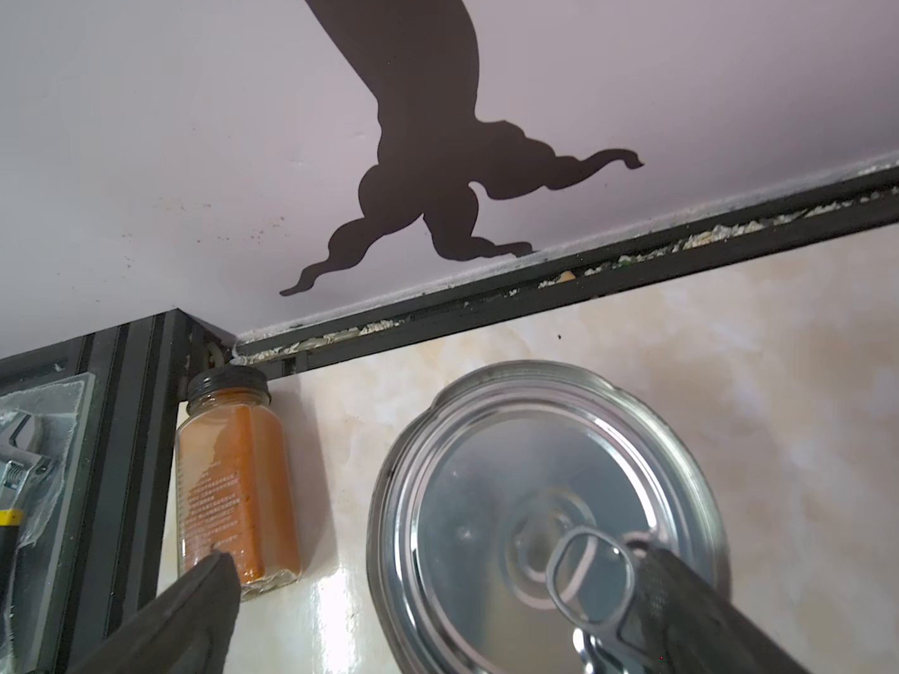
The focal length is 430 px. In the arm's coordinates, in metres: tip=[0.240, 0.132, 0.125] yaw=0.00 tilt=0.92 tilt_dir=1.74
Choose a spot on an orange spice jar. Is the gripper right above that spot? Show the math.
Orange spice jar: pixel (233, 479)
Spot straight below the gripper: (443, 577)
Offset right in the image ≈ -0.112 m
Offset up in the image ≈ 0.035 m
Image right, in the arm's axes = (cos(yaw), sin(yaw)) = (cos(0.00), sin(0.00)) = (1.000, 0.000)
Image up, in the arm's axes = (-sin(yaw), cos(yaw)) = (0.000, 1.000)
Move = offset right × image right + offset up × image up = -0.112 × (1.000, 0.000) + 0.035 × (0.000, 1.000) = (-0.112, 0.035) m
Target = tip + move = (0.240, 0.132) + (-0.112, 0.035) = (0.128, 0.167) m
Length of the move = √((-0.112)² + 0.035²) = 0.117 m
Lined up (within 0.02 m)? 0.117 ≥ 0.02, so no
